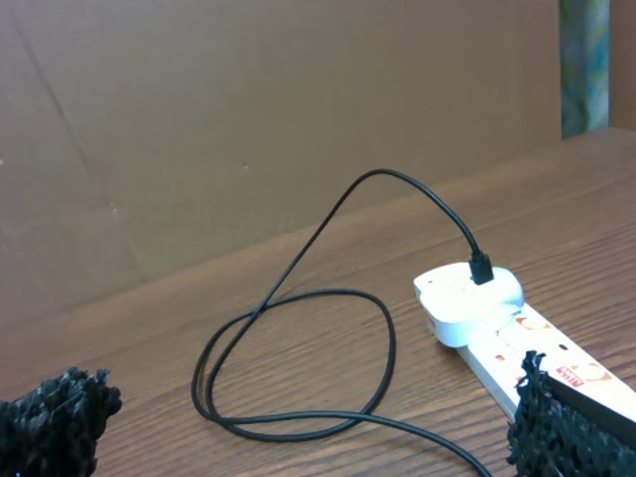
Which one's further back, the surface at (583,269) or the strip at pixel (577,375)?
Answer:
The surface at (583,269).
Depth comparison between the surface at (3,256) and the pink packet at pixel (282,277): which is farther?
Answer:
No pink packet in this image.
